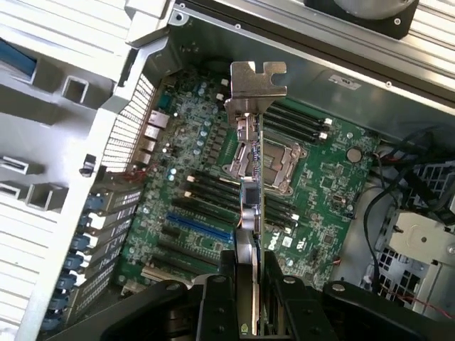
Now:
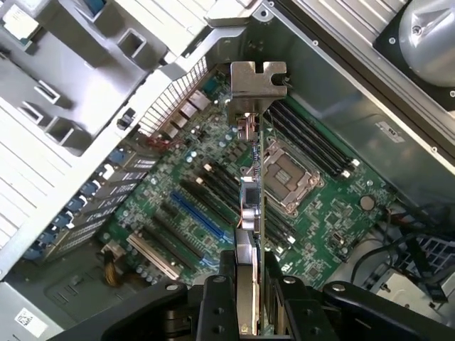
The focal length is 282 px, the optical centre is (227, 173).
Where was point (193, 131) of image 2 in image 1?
[164, 150]
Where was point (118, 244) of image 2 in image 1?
[135, 281]
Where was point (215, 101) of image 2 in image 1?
[175, 114]
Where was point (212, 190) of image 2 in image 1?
[204, 198]
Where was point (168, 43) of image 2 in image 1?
[110, 76]
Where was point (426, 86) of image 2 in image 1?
[369, 23]
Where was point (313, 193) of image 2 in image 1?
[299, 165]
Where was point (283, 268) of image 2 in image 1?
[298, 247]
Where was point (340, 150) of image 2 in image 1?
[310, 115]
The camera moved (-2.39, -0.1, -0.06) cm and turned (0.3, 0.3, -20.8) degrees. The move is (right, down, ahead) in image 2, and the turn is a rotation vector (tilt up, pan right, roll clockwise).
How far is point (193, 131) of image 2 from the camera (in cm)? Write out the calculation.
Match in image 1: (164, 150)
Lens distortion: small
With the camera's turn undone = (164, 150) rotated by (-0.3, -0.3, 20.8) degrees = (175, 130)
Disparity in x = 175 - 193 = -18 px
Pixels from centre = 175 - 227 = -52 px
Depth = (focal length · move right - pixels from centre · move ahead) / disparity = (282 · (-2.39) - (-52) · (-0.06)) / (-18) = (-673.98 - 3.12) / (-18) = -677.1 / (-18) = 37.6 cm
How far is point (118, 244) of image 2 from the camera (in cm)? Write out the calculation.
Match in image 1: (135, 281)
Lens distortion: small
With the camera's turn undone = (135, 281) rotated by (-0.3, -0.3, 20.8) degrees = (100, 243)
Disparity in x = 100 - 118 = -18 px
Pixels from centre = 100 - 227 = -127 px
Depth = (focal length · move right - pixels from centre · move ahead) / disparity = (282 · (-2.39) - (-127) · (-0.06)) / (-18) = (-673.98 - 7.62) / (-18) = -681.6 / (-18) = 37.9 cm
